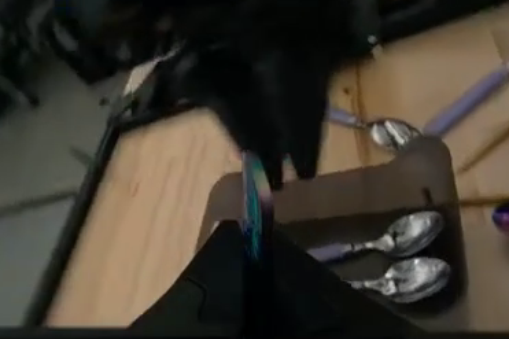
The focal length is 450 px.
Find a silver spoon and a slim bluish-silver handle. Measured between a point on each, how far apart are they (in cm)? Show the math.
Silver spoon: pixel (415, 277), depth ≈ 31.8 cm
Slim bluish-silver handle: pixel (493, 81), depth ≈ 41.0 cm
Gap across the image ≈ 19.8 cm
Depth gap = 41.0 - 31.8 = 9.2 cm
Total distance = √(gap across the image² + depth gap²) = √(19.8² + 9.2²) = 21.8 cm
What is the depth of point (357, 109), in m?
0.48
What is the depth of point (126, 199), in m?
0.60
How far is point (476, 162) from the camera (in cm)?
37.1
